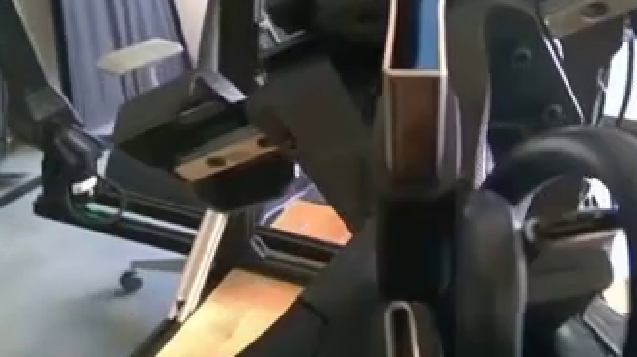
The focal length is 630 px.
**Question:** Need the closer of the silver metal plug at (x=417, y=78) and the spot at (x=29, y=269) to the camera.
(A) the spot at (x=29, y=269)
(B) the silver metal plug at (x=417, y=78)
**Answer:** (B)

